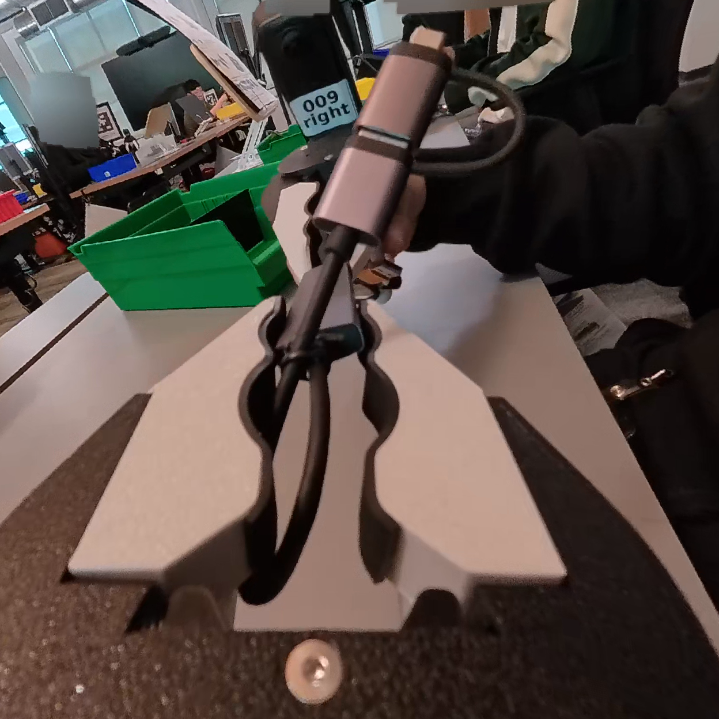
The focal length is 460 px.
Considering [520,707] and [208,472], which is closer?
[520,707]

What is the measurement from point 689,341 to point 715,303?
0.506 ft

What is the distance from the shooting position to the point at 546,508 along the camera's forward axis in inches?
3.00

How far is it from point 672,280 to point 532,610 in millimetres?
417

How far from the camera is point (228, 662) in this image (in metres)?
0.050

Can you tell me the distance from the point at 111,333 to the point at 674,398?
572 millimetres

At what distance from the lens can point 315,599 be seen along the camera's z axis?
21.0 centimetres

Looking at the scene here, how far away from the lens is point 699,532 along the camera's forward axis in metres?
0.239

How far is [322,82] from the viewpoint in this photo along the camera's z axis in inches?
11.31

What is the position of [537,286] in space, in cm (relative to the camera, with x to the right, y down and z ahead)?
(13.4, -5.7, 37.2)

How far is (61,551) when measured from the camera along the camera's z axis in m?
0.062

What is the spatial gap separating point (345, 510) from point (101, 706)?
20.6 centimetres

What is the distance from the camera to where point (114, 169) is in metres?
3.278

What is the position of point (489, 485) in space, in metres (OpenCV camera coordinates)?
(0.021, 0.021, 0.079)

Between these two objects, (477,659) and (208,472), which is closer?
(477,659)

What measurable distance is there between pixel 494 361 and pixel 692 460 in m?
0.114

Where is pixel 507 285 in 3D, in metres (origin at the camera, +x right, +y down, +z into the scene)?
(0.117, -0.060, 0.387)

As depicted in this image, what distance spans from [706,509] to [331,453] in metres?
0.190

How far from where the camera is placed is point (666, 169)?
13.84 inches

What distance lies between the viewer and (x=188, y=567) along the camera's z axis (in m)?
0.063
